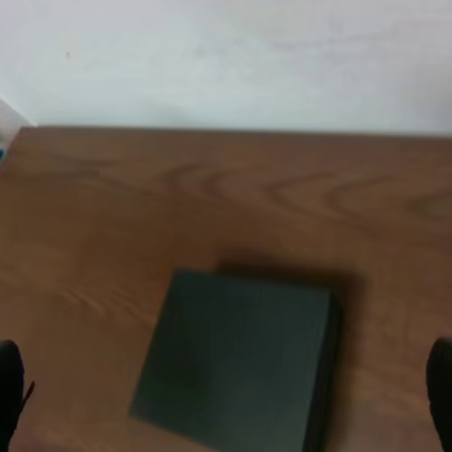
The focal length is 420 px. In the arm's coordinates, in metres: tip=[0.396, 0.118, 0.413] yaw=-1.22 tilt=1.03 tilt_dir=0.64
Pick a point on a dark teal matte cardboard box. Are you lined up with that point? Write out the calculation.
Dark teal matte cardboard box: pixel (236, 375)
Spot straight below the gripper: (396, 446)
Error right in the picture ~ -0.139 m
Error up in the picture ~ 0.065 m
Picture right, in the arm's axes = (cos(yaw), sin(yaw)) = (cos(-1.22), sin(-1.22)) = (0.344, -0.939)
Picture up, in the arm's axes = (-sin(yaw), cos(yaw)) = (0.939, 0.344)
Move = error right * picture right + error up * picture up = -0.139 * (0.344, -0.939) + 0.065 * (0.939, 0.344) = (0.013, 0.153) m
Goal = tip + move = (0.396, 0.118) + (0.013, 0.153) = (0.409, 0.271) m
Length of the move = sqrt(0.013**2 + 0.153**2) = 0.154 m
Lined up (within 0.02 m)? 0.154 >= 0.02, so no
